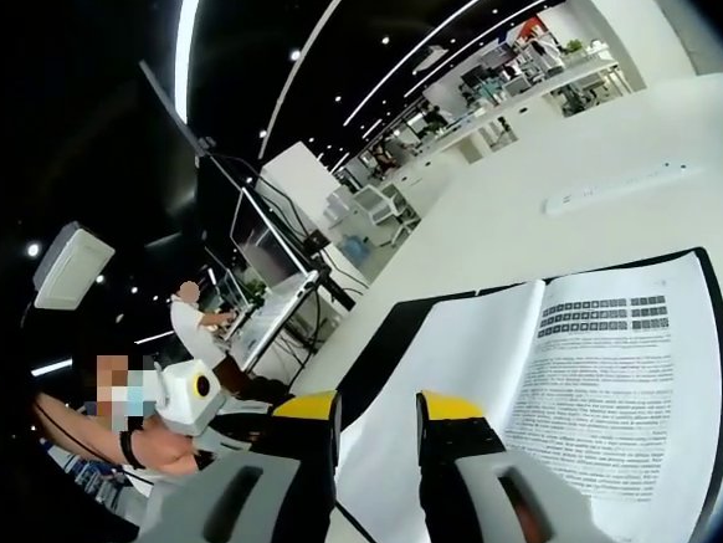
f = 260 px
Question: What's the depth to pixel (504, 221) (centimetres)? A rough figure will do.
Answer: 42 centimetres.

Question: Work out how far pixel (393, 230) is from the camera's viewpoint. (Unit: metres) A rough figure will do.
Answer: 3.48 metres.

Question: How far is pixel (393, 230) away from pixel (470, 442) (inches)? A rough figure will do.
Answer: 137 inches.

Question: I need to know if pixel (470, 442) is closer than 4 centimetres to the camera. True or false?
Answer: False.

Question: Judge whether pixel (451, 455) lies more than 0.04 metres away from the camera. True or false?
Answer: True.

